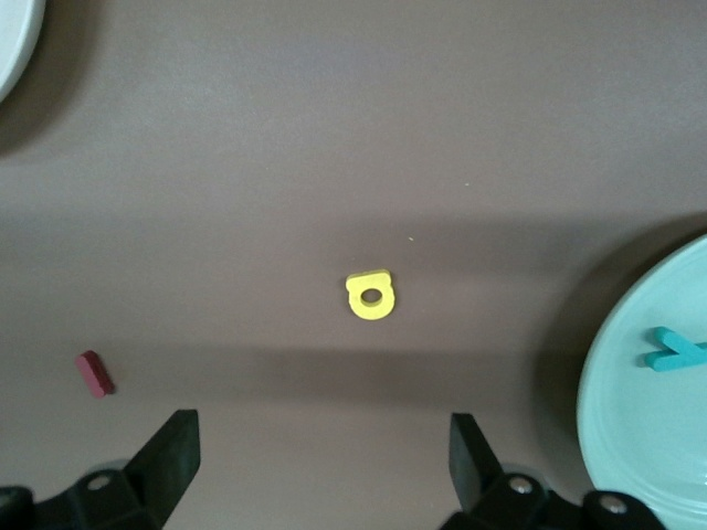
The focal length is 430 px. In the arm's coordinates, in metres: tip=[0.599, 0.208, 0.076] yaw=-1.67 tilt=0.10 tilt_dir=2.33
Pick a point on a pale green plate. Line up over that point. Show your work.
Pale green plate: at (642, 416)
Going straight down, the gripper lands at: (345, 344)
Error right in the image ≈ 0.167 m
Error up in the image ≈ -0.040 m
Image right, in the arm's axes = (cos(yaw), sin(yaw)) = (cos(-1.67), sin(-1.67)) = (-0.099, -0.995)
Image up, in the arm's axes = (-sin(yaw), cos(yaw)) = (0.995, -0.099)
Move = error right × image right + error up × image up = 0.167 × (-0.099, -0.995) + (-0.040) × (0.995, -0.099) = (-0.056, -0.162) m
New position = tip + move = (0.599, 0.208) + (-0.056, -0.162) = (0.543, 0.046) m
Length of the move = √((-0.056)² + (-0.162)²) = 0.171 m
Lined up already (within 0.02 m)? 0.171 ≥ 0.02, so no
